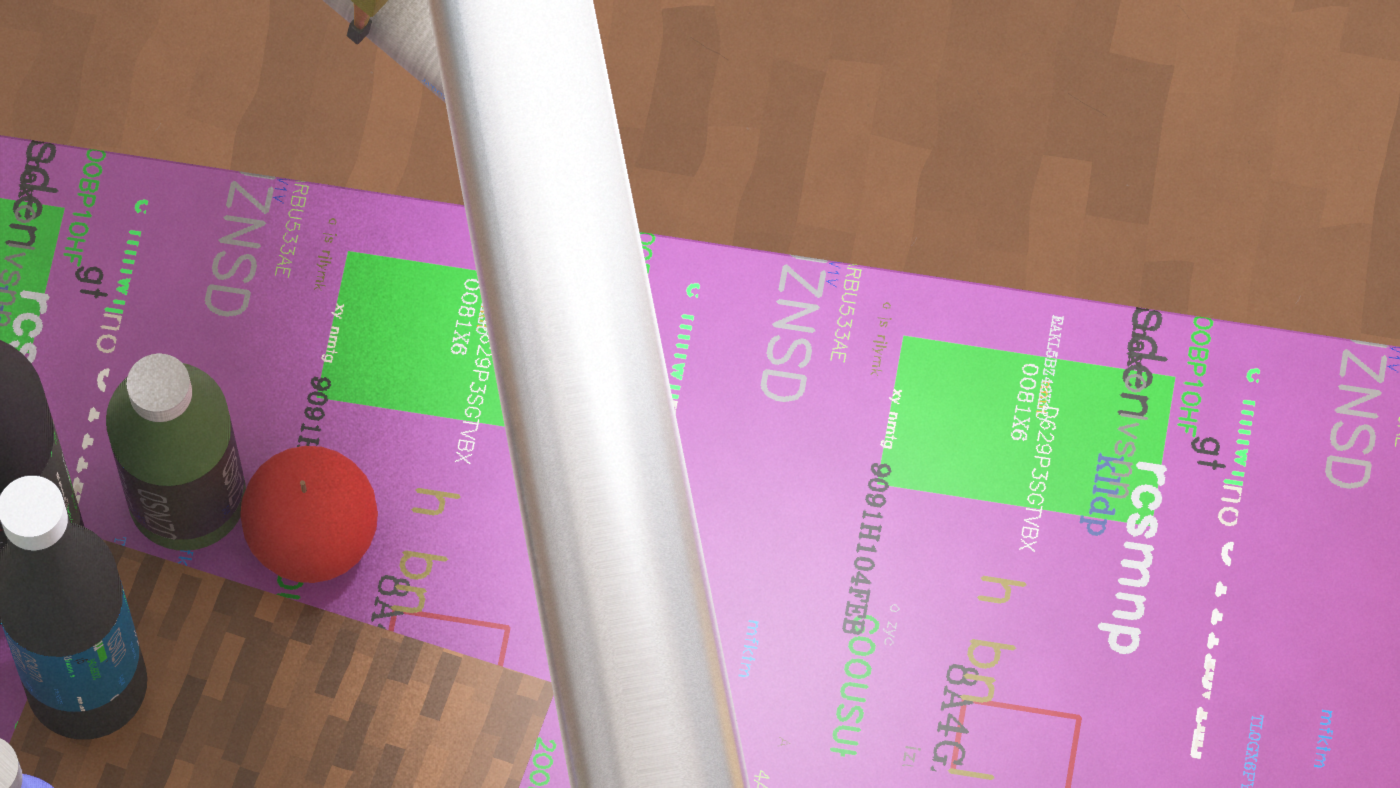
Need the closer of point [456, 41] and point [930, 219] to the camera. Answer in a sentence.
Looking at point [456, 41] and point [930, 219], what sits nearer the lens is point [456, 41].

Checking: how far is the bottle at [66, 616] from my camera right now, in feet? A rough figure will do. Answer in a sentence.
By my estimate, the bottle at [66, 616] is 10 feet from the camera.

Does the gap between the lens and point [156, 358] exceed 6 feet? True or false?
true

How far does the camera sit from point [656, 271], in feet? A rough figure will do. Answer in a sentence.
From the viewpoint of this photo, point [656, 271] is 10 feet away.

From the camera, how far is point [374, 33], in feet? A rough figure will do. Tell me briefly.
The distance from the camera to point [374, 33] is 10 feet.

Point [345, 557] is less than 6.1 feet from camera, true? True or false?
false

